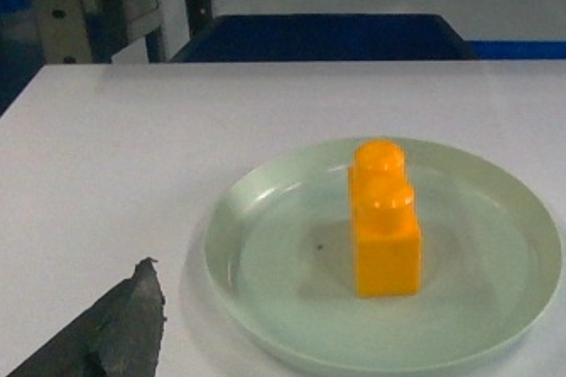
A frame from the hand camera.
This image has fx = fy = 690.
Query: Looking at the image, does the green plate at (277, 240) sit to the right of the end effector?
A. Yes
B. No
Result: B
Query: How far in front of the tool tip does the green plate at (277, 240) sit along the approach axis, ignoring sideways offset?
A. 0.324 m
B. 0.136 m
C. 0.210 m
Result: C
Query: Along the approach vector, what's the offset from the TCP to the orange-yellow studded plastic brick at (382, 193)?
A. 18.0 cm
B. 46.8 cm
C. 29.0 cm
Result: A
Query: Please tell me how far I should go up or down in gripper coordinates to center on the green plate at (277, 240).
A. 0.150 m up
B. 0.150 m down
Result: B
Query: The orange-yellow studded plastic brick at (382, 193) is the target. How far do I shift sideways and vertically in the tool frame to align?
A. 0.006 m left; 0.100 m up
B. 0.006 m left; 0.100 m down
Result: B
